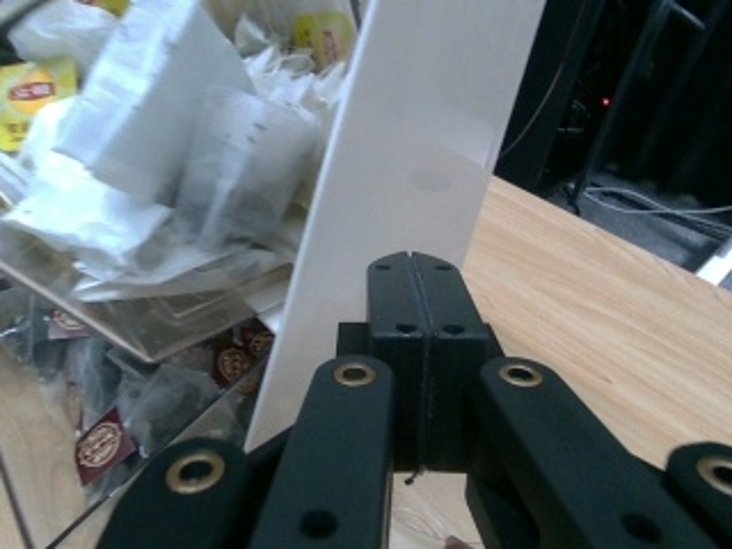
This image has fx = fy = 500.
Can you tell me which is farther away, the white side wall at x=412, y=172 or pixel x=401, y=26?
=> The white side wall at x=412, y=172.
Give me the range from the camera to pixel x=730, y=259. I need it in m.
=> 1.607 m.
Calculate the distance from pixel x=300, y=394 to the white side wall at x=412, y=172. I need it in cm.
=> 8.4 cm.
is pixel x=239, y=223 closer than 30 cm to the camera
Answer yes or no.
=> Yes.
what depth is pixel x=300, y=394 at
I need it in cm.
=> 17.2 cm.
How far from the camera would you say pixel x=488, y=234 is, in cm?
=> 45.4 cm.
